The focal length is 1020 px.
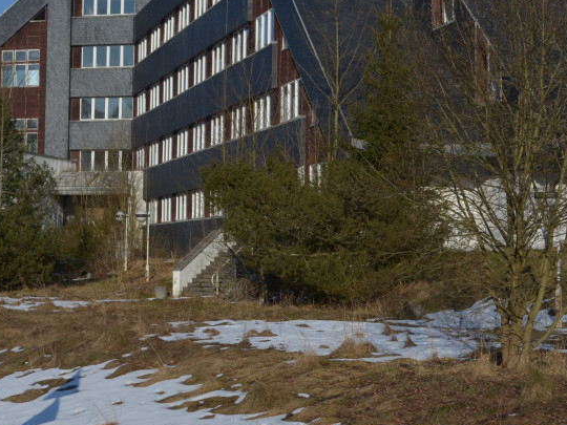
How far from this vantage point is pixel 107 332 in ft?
66.5

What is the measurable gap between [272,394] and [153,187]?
39350 mm

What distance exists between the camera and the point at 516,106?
50.3 feet

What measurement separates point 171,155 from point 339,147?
2498 cm

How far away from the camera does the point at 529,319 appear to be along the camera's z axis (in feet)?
47.2

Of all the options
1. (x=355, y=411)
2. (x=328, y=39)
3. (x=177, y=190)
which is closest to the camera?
(x=355, y=411)

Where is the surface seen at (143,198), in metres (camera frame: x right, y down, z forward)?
(-7.34, -0.71, 53.10)

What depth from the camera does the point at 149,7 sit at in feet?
183

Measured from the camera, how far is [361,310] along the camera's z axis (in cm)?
2412

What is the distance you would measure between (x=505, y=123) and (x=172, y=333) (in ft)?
28.4

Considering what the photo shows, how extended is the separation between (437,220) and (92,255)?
2768cm

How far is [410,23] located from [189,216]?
2755cm

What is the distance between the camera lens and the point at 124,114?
58.8m

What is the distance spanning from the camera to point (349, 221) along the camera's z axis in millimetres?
24779

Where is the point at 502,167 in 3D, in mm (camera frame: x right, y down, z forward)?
(3088, -640, 14531)

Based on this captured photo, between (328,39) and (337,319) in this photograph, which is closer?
(337,319)

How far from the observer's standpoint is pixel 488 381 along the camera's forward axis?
13.2m

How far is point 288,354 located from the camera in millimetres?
16923

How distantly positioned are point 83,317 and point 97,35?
37270 mm

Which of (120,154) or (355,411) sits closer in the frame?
(355,411)

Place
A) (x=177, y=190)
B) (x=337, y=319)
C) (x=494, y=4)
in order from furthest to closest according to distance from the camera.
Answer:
1. (x=177, y=190)
2. (x=337, y=319)
3. (x=494, y=4)

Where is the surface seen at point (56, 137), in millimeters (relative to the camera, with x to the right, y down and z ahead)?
(-13237, -4339, 58729)
